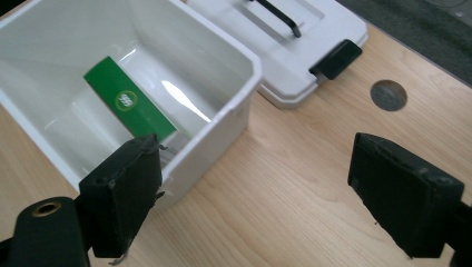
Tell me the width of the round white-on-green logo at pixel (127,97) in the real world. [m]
Around 0.017 m across.
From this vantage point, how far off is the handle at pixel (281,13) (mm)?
Its depth is about 305 mm.
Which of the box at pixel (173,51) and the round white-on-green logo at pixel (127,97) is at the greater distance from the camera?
The box sits farther back.
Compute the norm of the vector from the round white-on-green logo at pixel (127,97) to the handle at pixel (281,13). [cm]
~22.1 cm
